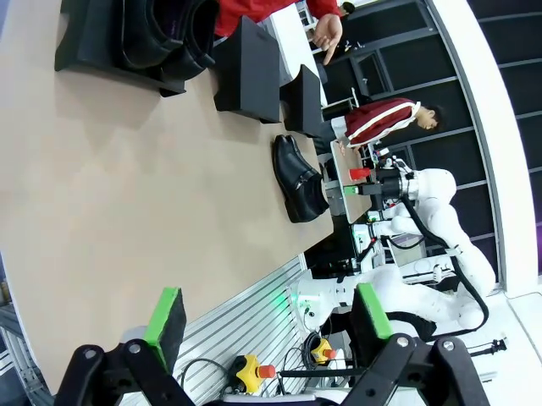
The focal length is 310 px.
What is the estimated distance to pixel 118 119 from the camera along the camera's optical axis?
1.383 ft

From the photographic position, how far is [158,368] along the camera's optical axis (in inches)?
3.98

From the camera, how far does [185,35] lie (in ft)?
1.185

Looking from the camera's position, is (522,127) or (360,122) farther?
(522,127)

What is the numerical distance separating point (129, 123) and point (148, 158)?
67 millimetres

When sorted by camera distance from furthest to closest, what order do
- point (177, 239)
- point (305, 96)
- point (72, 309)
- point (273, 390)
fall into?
point (305, 96) > point (273, 390) > point (177, 239) > point (72, 309)

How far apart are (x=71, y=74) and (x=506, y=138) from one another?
4471 millimetres

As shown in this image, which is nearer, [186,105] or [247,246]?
[186,105]

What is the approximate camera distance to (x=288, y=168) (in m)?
0.883

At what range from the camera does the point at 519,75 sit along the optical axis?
291.2cm

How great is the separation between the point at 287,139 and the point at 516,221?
3.892 meters

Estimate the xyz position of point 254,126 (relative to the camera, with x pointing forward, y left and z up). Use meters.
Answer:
(0.832, 0.044, 0.225)

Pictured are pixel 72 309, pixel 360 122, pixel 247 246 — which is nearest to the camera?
pixel 72 309

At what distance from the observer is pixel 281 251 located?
2.689 ft

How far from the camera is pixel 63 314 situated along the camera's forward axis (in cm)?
28.9

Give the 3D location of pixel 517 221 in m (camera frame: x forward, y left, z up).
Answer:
(3.135, -3.281, -0.180)

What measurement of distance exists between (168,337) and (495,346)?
81.5cm

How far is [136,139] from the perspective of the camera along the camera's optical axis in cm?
45.2

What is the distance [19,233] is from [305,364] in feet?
3.527

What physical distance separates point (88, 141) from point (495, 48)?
4800 mm

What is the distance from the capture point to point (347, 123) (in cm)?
240.4

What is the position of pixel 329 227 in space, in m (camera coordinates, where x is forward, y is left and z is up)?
(1.237, -0.239, -0.080)

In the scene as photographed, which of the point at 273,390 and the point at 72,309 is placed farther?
the point at 273,390
